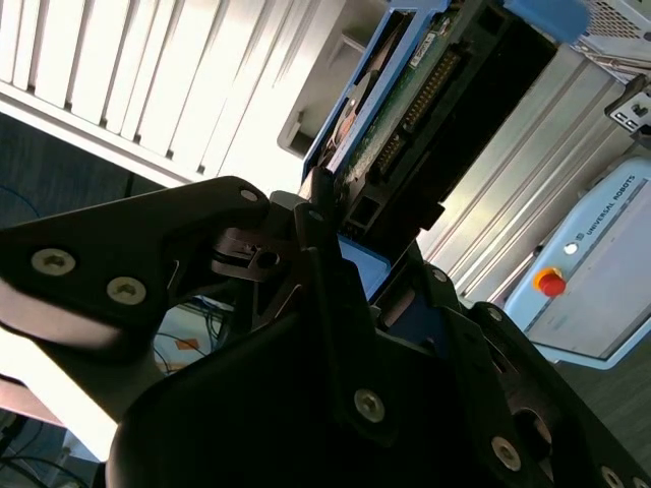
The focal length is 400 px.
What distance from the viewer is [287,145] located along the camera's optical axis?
44.9cm

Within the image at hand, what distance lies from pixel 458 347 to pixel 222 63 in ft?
1.378

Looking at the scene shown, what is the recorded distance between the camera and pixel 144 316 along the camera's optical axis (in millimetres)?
70

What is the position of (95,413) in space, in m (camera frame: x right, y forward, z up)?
(-0.039, 0.067, -0.029)

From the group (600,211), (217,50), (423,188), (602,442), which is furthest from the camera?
(600,211)

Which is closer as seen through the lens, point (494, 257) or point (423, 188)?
point (423, 188)

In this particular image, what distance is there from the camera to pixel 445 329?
0.100 meters

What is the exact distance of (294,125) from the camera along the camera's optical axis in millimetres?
443

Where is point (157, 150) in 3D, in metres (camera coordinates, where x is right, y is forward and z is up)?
(-0.198, 0.474, 0.107)

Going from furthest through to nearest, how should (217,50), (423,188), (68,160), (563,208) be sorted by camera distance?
1. (68,160)
2. (563,208)
3. (217,50)
4. (423,188)

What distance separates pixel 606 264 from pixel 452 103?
0.517 metres

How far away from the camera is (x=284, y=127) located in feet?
1.479

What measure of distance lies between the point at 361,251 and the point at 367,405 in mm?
71

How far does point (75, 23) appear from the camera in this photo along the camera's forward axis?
408 mm

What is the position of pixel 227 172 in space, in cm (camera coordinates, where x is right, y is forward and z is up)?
(-11.8, 48.9, 8.4)

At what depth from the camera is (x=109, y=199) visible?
1.435 metres

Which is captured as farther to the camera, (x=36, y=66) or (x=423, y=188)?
(x=36, y=66)

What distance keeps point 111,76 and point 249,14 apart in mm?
167

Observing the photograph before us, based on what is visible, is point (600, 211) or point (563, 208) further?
point (563, 208)

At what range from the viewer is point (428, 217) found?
5.23 inches

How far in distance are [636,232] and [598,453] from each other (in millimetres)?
521

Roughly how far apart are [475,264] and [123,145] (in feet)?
1.560

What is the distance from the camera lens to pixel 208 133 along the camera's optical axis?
0.465 m
